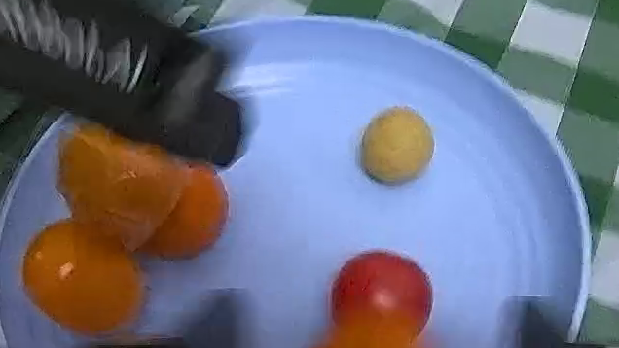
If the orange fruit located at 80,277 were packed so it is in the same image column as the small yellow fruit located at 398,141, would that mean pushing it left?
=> No
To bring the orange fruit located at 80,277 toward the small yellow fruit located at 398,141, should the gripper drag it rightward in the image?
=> Yes
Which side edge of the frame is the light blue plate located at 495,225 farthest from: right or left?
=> Left
